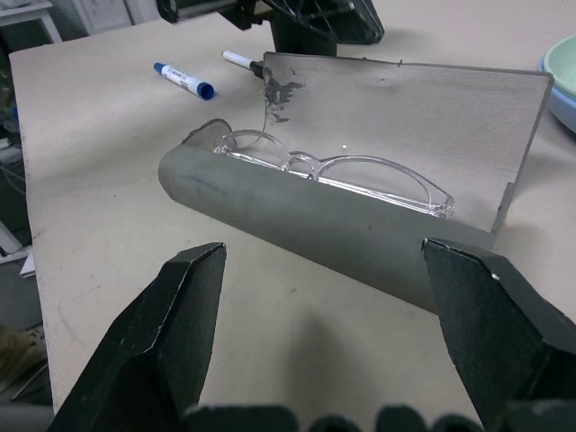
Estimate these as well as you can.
Prompt: Please verify whether the lens is less than 0.073m from pixel [329, 20]. Answer yes or no.
Response: No

Prompt: In this picture, how far from the camera is the blue-capped marker @ [184, 79]? In metres, please.
Response: 0.328m

Prompt: What is the range offset of pixel [115, 97] behind pixel [574, 281]? In metres, please.
Response: 0.221m

